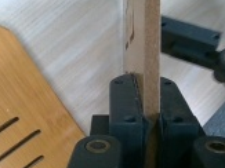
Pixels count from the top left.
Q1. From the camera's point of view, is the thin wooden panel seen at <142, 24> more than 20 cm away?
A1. No.

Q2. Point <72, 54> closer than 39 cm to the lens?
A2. Yes.

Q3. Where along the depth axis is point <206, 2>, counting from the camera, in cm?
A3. About 24.6 cm from the camera.

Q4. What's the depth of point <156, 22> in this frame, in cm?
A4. Close to 8.0 cm.

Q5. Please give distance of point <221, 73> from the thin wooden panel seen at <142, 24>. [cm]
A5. Roughly 7.8 cm in a straight line.

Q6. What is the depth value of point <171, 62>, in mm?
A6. Around 234 mm.

